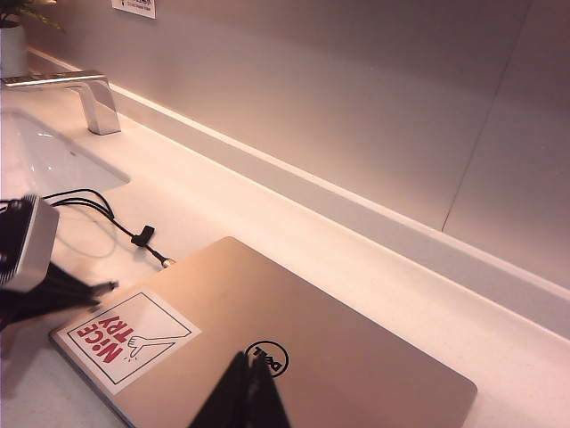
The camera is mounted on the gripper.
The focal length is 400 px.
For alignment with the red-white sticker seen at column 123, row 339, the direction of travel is left.
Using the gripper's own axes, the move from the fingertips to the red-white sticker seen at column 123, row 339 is 14.4 cm left, 20.4 cm down and 18.5 cm forward.
